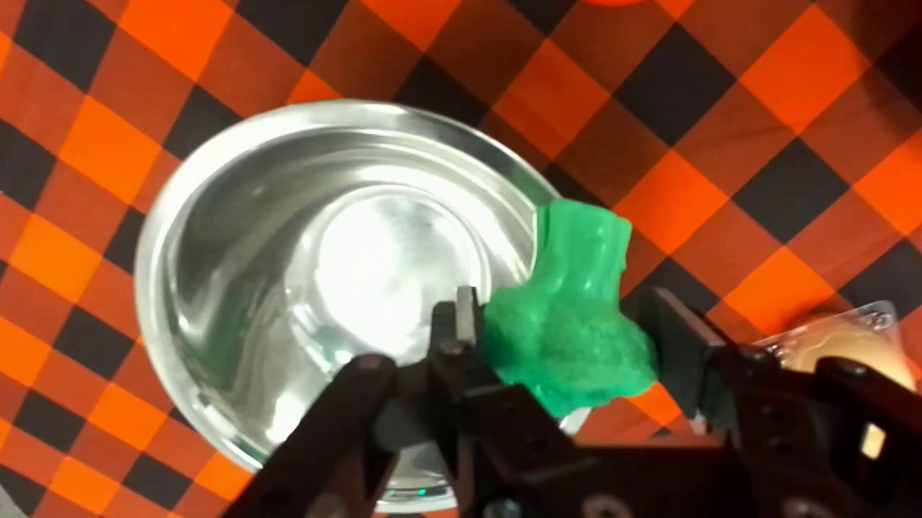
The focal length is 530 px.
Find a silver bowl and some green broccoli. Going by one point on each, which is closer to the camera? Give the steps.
Silver bowl: at (209, 280), depth ≈ 23.4 cm
Green broccoli: at (570, 332), depth ≈ 13.7 cm
Comparison: 13.7 < 23.4
Closer to the camera: green broccoli
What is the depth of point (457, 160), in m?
0.199
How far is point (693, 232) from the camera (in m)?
0.266
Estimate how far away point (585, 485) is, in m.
0.077
